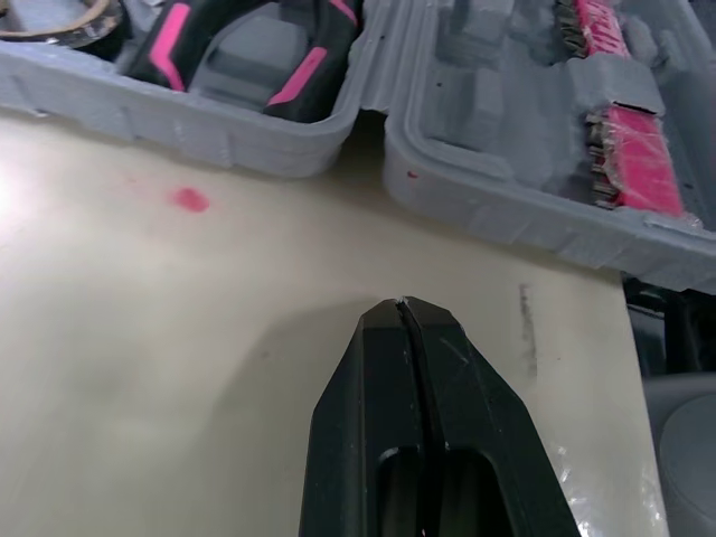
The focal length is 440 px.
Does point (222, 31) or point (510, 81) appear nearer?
point (222, 31)

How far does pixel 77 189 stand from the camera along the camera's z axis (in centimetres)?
10.8

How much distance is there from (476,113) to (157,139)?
0.087m

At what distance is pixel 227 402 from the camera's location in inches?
3.53

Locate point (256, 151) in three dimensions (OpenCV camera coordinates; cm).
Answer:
(-2.6, -2.9, 10.5)

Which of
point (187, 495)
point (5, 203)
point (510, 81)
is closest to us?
point (187, 495)

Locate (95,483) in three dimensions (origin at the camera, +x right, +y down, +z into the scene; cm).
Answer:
(-4.9, 3.8, 8.0)

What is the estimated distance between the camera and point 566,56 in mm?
167

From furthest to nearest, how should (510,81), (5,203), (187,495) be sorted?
(510,81)
(5,203)
(187,495)

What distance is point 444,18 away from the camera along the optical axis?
153 mm

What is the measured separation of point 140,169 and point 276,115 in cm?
3.9

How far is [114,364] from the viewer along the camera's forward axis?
0.089 m

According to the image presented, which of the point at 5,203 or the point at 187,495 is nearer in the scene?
the point at 187,495

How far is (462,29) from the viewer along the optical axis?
0.157m

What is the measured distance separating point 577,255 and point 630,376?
33 millimetres

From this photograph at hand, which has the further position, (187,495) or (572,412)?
(572,412)

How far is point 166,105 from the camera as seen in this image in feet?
0.318

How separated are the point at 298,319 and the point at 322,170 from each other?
0.040 metres

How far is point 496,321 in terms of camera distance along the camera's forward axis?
0.362 ft

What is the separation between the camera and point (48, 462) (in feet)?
0.264

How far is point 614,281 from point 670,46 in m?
0.111

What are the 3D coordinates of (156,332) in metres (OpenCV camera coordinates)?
(-0.044, 0.012, 0.094)

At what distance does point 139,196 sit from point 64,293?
0.096 ft
